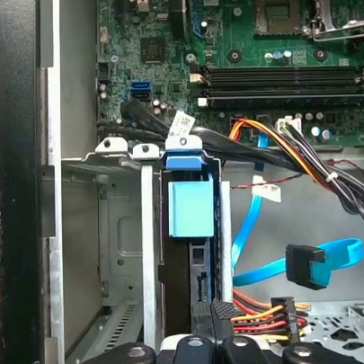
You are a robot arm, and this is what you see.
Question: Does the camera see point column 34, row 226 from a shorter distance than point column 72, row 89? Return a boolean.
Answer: True

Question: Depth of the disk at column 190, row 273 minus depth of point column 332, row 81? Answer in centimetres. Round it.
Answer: -13 centimeters.

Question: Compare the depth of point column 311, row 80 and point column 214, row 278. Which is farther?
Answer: Point column 311, row 80.

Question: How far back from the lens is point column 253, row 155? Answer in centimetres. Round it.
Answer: 25 centimeters.

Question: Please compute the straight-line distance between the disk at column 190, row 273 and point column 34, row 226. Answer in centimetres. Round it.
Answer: 7 centimeters.

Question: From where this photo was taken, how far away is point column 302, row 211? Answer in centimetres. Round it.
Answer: 32 centimeters.

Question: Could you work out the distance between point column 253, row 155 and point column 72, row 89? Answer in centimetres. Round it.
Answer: 14 centimeters.

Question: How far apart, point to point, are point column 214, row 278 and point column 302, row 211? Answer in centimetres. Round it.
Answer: 17 centimeters.

